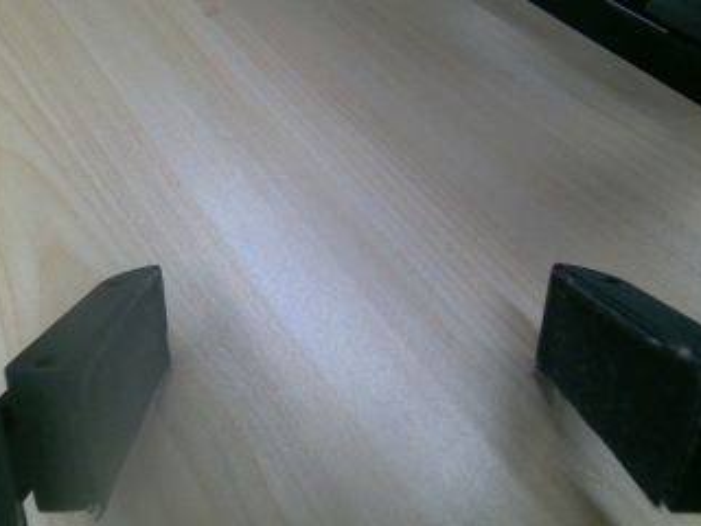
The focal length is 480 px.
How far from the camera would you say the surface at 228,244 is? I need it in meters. 0.114
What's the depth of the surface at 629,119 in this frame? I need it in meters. 0.141
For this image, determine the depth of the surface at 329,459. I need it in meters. 0.092
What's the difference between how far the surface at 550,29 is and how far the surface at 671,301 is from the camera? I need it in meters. 0.046
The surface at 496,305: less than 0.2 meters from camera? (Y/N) Y
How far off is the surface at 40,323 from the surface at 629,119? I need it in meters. 0.163
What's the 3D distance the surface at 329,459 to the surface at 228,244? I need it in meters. 0.054
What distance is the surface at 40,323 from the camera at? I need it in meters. 0.102
